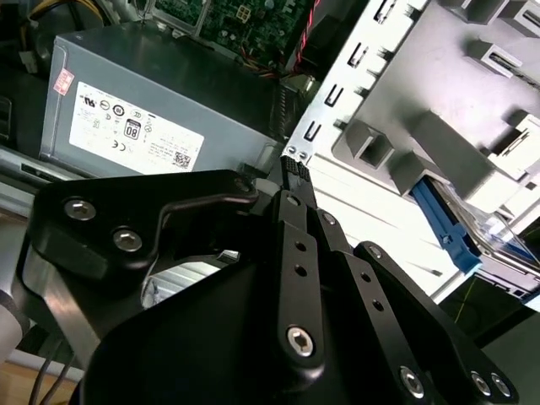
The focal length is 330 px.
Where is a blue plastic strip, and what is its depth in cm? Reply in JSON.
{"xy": [450, 234], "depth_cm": 27.2}
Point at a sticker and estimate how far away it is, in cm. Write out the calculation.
Position in the image: (139, 139)
Opposite edges: (73, 111), (194, 163)
Size in the image = √((194 − 73)² + (163 − 111)²) = 132 px
Physical size ≈ 7.8 cm
Depth = focal length × physical size ÷ size in the image = 330 × 7.8 ÷ 132 = 19.5 cm
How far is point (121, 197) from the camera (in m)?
0.083
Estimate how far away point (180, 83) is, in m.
0.205
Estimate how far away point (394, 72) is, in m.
0.321
